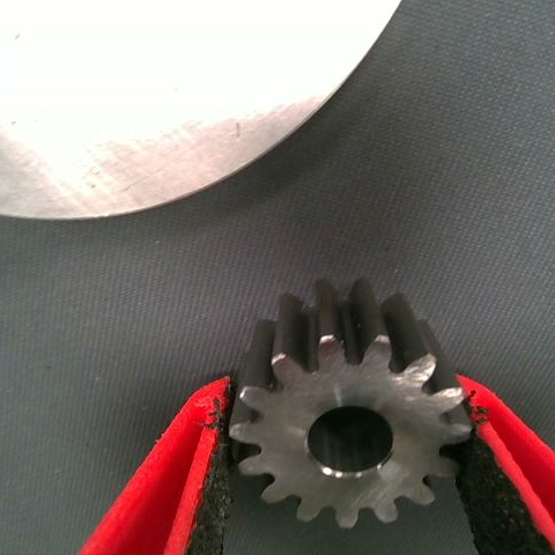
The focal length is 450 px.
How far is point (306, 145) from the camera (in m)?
0.08
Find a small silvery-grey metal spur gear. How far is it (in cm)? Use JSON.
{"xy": [323, 442], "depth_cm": 8.5}
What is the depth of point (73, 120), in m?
0.08
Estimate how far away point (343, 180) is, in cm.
8.6
